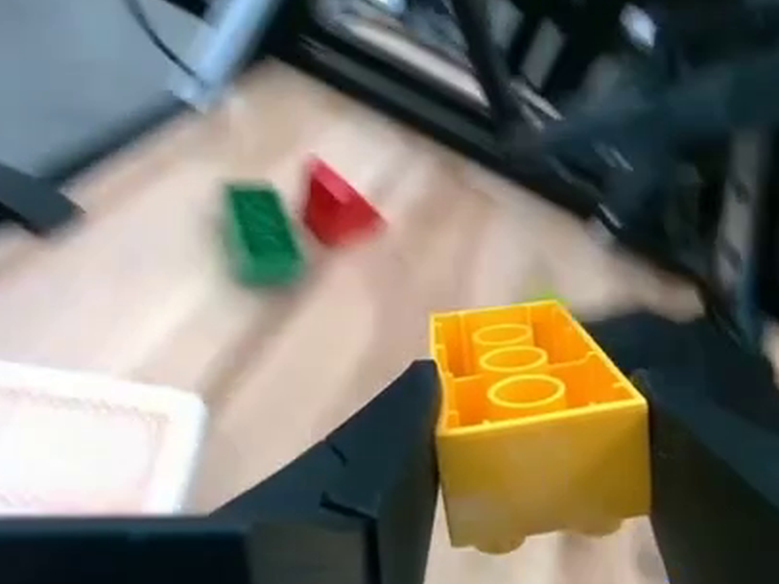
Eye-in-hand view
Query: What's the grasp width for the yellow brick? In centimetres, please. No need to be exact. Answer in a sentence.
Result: The estimated width of the yellow brick is 3 centimeters.
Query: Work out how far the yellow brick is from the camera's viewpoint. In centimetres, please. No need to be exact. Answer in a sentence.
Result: In this image, the depth of the yellow brick is roughly 9 centimeters.
